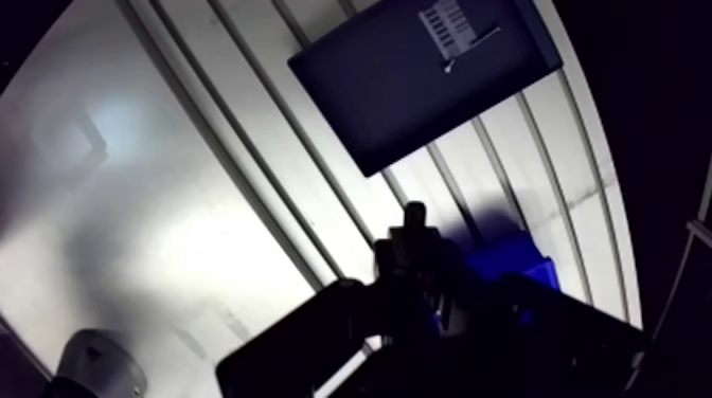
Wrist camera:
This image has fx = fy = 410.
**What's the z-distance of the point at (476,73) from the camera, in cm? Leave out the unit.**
33.6

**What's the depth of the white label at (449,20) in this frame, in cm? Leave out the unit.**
32.0

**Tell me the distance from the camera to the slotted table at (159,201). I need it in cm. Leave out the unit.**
40.4

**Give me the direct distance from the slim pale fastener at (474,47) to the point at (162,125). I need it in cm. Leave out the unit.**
30.3

